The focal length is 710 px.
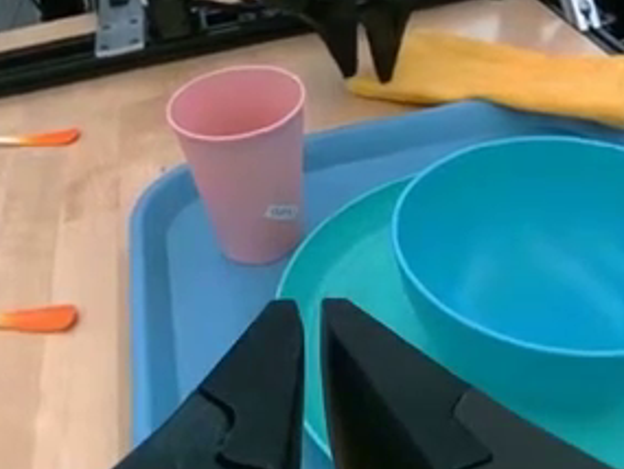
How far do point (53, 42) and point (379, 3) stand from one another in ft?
1.273

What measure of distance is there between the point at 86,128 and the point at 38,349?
0.261m

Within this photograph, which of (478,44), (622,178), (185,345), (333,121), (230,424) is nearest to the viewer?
(230,424)

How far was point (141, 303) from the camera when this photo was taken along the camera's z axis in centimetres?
41.4

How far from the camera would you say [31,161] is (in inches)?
23.26

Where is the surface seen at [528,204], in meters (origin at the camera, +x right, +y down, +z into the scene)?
(0.115, -0.017, 0.395)

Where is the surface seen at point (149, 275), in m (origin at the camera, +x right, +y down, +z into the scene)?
(-0.103, 0.025, 0.440)

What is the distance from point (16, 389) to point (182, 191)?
180 millimetres

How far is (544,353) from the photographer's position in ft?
0.924

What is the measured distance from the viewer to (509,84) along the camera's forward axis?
0.582 metres

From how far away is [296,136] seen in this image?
0.407 metres

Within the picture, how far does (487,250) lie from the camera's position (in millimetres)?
397

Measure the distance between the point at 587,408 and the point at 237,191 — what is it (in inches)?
8.31

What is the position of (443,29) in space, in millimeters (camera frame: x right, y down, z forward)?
(125, -199, 694)

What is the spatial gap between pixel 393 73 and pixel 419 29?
12.8cm

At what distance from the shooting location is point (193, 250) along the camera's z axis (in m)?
0.479

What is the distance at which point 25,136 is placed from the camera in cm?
61.7

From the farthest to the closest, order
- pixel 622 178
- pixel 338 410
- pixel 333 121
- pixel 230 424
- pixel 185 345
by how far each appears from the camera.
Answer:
1. pixel 333 121
2. pixel 185 345
3. pixel 622 178
4. pixel 338 410
5. pixel 230 424

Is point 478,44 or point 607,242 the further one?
point 478,44

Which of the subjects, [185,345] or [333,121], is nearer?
[185,345]

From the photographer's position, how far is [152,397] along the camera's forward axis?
0.365 m

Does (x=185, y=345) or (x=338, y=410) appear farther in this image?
(x=185, y=345)

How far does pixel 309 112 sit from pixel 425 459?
550mm
